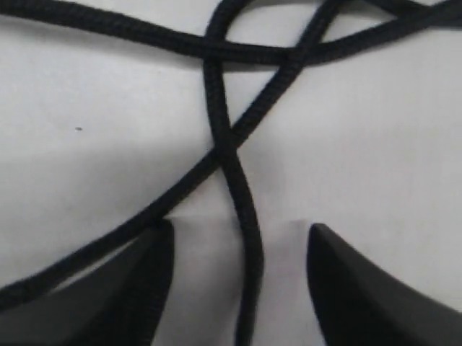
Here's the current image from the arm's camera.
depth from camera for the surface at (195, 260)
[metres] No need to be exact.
~0.13 metres
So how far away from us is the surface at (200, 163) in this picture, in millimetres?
~116 millimetres
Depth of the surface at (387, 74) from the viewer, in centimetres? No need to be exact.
~13 centimetres
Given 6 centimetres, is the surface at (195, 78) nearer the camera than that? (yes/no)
no
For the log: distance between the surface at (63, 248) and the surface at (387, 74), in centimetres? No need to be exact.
~13 centimetres
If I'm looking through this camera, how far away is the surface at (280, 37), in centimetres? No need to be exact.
~12 centimetres
